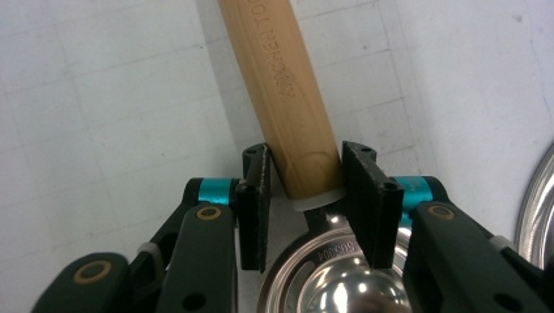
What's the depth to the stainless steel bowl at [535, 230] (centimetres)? 11.3 centimeters
